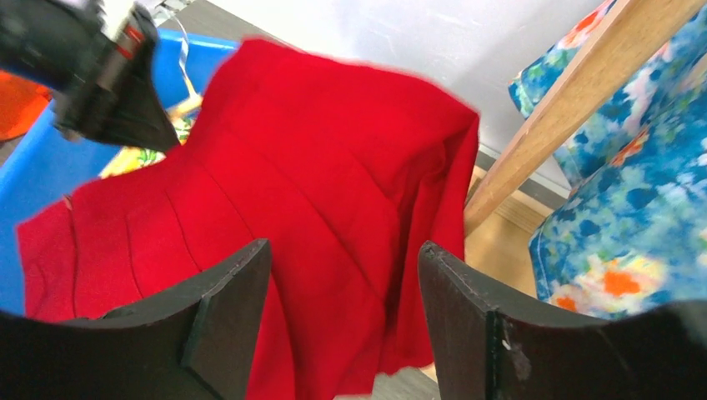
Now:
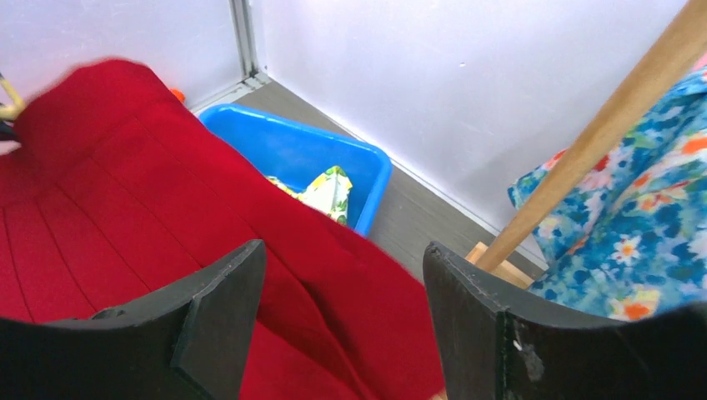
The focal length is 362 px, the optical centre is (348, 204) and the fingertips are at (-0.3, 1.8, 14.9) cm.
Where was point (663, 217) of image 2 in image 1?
out of view
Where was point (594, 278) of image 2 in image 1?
[666, 199]
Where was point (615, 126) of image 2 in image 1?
out of view
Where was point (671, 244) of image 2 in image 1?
out of view
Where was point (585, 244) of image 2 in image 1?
[644, 148]
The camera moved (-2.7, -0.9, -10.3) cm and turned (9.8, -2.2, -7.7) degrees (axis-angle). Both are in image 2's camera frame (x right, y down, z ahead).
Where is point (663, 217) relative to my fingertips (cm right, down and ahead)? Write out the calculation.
Match in image 1: out of view, so can't triangulate
Depth by eye ≈ 23.4 cm
Right of the camera ≈ 20.6 cm
Down from the camera ≈ 0.8 cm
From the fingertips = (right, down, depth) - fingertips = (20.6, 0.8, 23.4) - (-0.3, 1.8, 14.9) = (20.9, -1.0, 8.5) cm
Between the fingers? no
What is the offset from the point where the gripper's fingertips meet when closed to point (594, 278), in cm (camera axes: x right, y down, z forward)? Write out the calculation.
Match in image 1: (666, 199)
Lens distortion: small
Corrected for the turn = (666, 199) rotated by (-9.8, 2.2, 7.7) degrees = (693, 309)
Parallax in x = 693 - 594 = 99 px
Pixels from centre = 693 - 348 = 345 px
Depth = (focal length · move right - pixels from centre · move ahead) / parallax = (362 · (-2.7) - 345 · (-10.3)) / 99 = (-977.4 - (-3553.5)) / 99 = 2576.1 / 99 = 26.0 cm
Right of the camera ≈ 17.9 cm
Down from the camera ≈ 5.4 cm
From the fingertips = (right, down, depth) - fingertips = (17.9, 5.4, 26.0) - (-0.3, 1.8, 14.9) = (18.2, 3.6, 11.1) cm
Between the fingers? no
